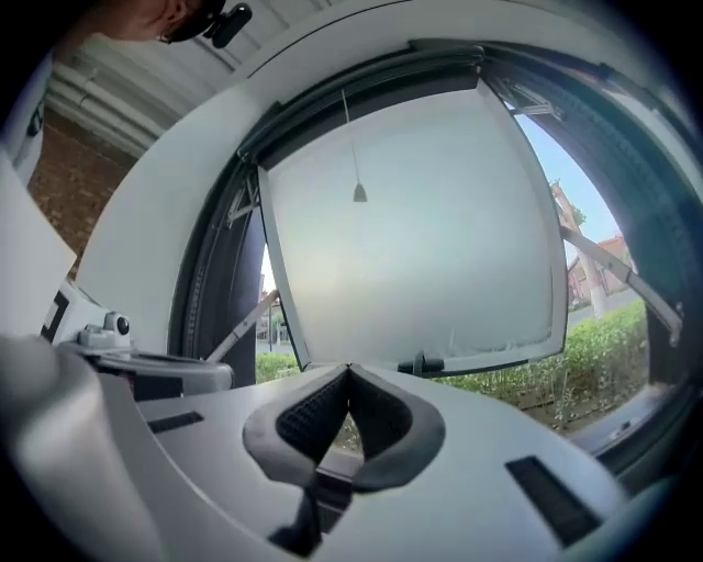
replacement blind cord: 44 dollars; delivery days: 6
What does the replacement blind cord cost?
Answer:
The replacement blind cord costs 44 dollars.
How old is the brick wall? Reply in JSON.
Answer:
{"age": null, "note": "can't tell from the photo"}
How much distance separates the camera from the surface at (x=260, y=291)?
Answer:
approximately 50.2 cm
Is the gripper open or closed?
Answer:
The gripper looks closed, with its fingertips touching.
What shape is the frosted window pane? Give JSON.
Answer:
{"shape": "roughly rectangular"}
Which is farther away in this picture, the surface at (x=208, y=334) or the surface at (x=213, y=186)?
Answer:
the surface at (x=213, y=186)
